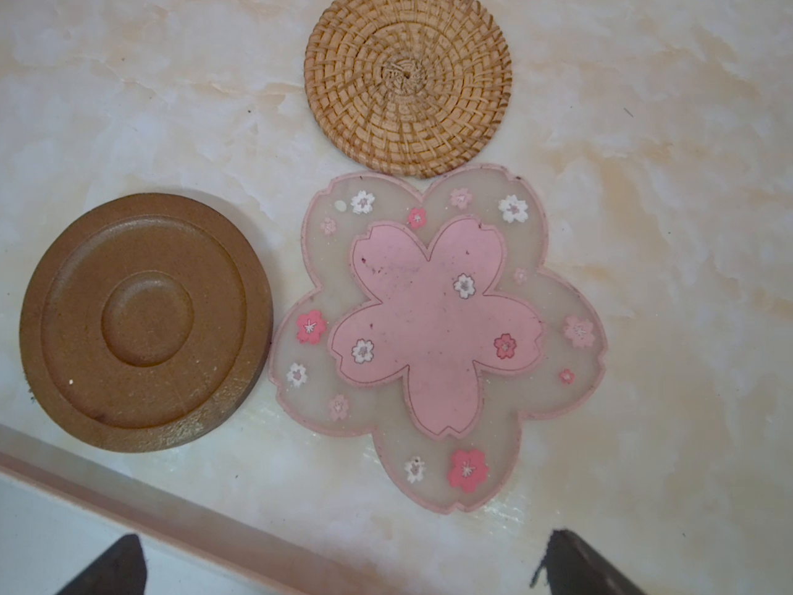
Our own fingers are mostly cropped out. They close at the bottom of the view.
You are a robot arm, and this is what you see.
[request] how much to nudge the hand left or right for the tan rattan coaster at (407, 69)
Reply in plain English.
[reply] Probably 0.033 metres to the right.
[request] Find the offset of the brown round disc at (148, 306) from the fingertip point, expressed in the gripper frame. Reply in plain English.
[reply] Head 0.091 metres to the left, 0.009 metres up and 0.111 metres forward.
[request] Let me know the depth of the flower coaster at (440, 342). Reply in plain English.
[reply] It's about 0.195 metres away.
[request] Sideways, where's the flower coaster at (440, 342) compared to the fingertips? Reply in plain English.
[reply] I'd say 0.045 metres to the right.
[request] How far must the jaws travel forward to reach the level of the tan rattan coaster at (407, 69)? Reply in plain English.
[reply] The tan rattan coaster at (407, 69): 0.190 metres.
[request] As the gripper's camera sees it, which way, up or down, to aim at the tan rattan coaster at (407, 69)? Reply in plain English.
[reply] Go up to aim at the tan rattan coaster at (407, 69).
